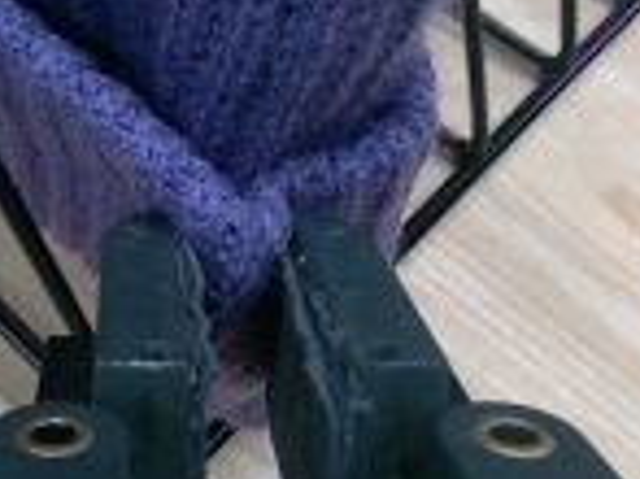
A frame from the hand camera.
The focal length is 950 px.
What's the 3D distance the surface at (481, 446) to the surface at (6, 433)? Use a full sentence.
The actual distance between the surface at (481, 446) and the surface at (6, 433) is close to 3.4 centimeters.

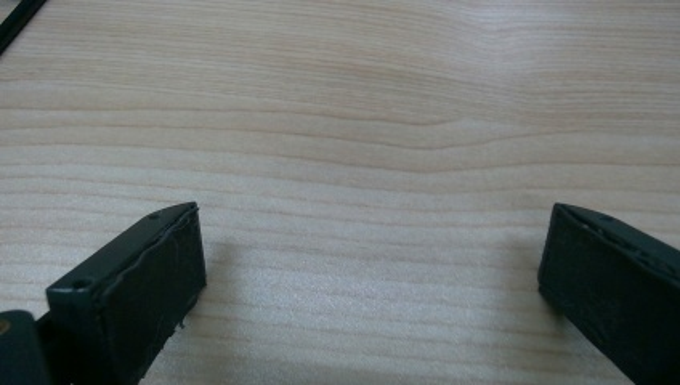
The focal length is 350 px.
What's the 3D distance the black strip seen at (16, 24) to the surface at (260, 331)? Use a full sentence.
The actual distance between the black strip seen at (16, 24) and the surface at (260, 331) is close to 15.9 centimeters.

